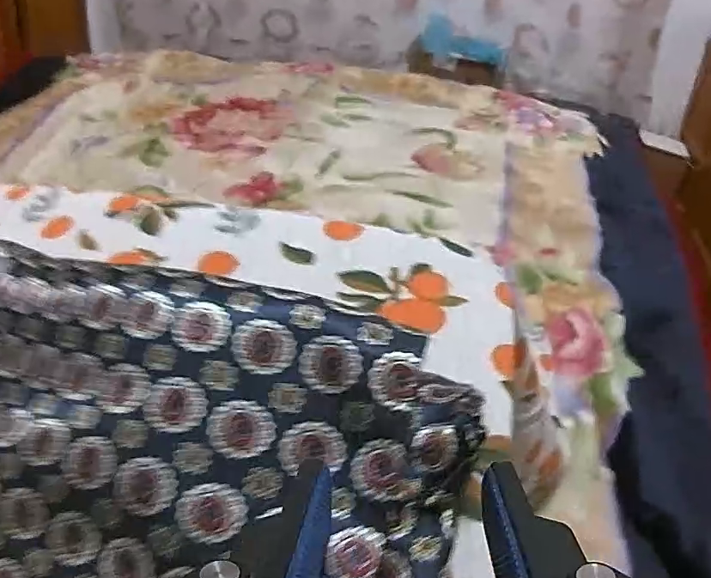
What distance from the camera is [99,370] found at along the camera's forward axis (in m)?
0.149

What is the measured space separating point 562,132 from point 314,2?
1158 millimetres

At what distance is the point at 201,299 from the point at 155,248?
0.114 m

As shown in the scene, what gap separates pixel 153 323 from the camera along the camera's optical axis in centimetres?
15.6

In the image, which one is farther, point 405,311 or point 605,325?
point 605,325

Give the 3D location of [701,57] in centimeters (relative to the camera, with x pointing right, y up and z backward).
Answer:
(124.2, 90.2, -151.9)

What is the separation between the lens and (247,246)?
25.9cm

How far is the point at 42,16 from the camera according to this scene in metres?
1.549

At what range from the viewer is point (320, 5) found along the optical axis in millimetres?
1748

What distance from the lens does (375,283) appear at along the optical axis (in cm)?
24.1

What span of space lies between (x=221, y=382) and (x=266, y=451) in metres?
0.024

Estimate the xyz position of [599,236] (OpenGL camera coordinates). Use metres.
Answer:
(0.379, 0.088, -0.765)

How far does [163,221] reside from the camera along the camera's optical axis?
276 mm

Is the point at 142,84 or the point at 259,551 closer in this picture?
the point at 259,551

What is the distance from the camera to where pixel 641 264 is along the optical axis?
0.712m

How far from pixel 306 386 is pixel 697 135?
1.974m

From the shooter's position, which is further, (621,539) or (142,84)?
(142,84)
